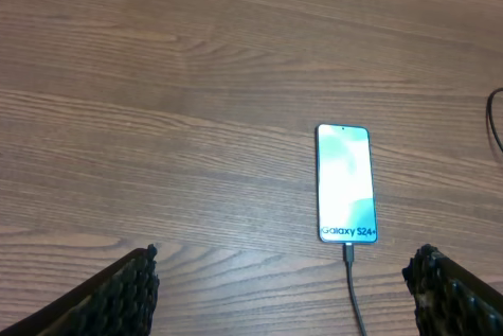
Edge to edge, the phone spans 2.9 inches.
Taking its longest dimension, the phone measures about 6.2 inches.
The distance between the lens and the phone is 17.5 inches.
